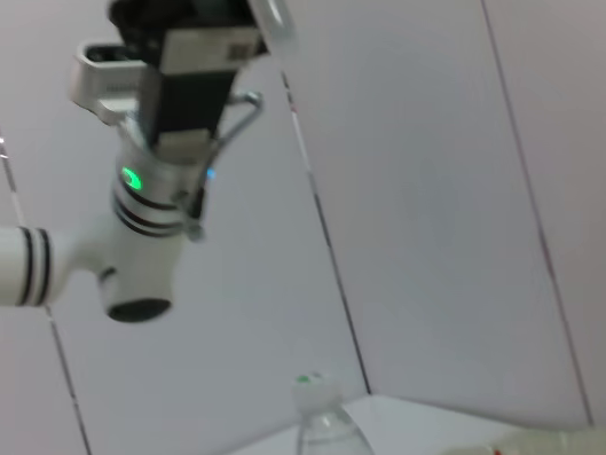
How far away from the viewer does point (311,0) sit? ~37.3 in
What distance separates point (563,17) from the camera? ~25.0 in
Depth reading at point (573,92)? ~25.2 in
How far does point (434,238) lie from the point of view of this shot? ~33.4 in
Check whether the distance from the camera to point (80,147) is below 70 in. True or false? true
How far off is point (434,238) from point (300,109)? ~12.3 in
Need depth of point (300,109) from the camera. ~40.7 in
